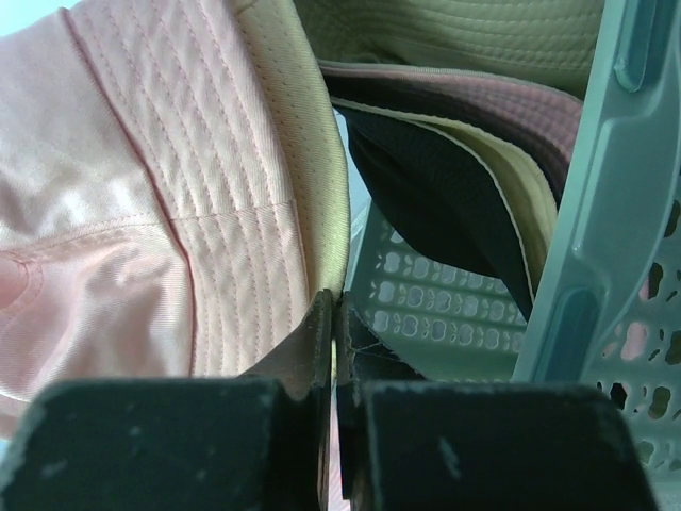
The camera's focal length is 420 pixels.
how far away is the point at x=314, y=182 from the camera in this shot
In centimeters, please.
15.2 cm
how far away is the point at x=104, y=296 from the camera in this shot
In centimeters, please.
18.7 cm
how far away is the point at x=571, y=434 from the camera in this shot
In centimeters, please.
3.2 cm
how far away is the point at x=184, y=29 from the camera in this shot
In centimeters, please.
14.8 cm
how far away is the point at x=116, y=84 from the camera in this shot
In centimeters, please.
16.0 cm
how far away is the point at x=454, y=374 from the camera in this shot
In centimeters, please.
30.9 cm
